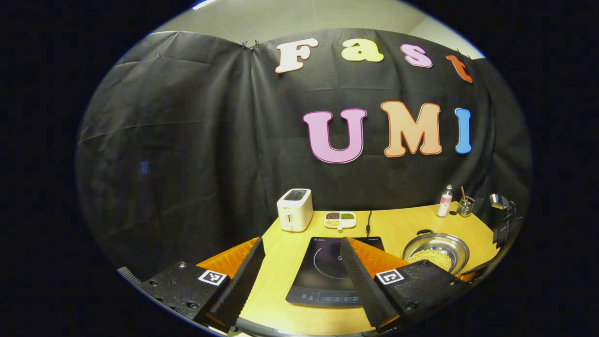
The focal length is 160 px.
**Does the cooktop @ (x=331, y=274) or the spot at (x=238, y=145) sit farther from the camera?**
the spot at (x=238, y=145)

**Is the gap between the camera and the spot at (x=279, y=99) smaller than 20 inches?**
nope

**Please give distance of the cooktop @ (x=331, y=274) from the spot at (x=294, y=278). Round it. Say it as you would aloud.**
five inches

